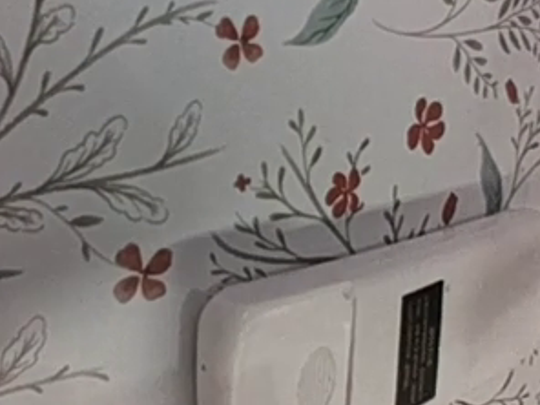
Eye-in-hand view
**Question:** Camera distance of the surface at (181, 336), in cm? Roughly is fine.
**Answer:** The surface at (181, 336) appears at a camera distance of 14 cm.

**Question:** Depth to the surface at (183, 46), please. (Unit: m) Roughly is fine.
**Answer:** The surface at (183, 46) is at a depth of 0.13 m.

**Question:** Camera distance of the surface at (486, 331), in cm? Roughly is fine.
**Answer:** The estimated depth of the surface at (486, 331) from the camera is 18 cm.

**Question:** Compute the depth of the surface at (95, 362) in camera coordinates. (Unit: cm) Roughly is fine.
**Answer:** From the viewpoint of this photo, the surface at (95, 362) is 13 cm away.

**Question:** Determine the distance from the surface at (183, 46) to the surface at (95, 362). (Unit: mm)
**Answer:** As the crow flies, the surface at (183, 46) to the surface at (95, 362) is 69 mm.

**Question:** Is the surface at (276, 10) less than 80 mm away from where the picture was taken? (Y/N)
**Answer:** N

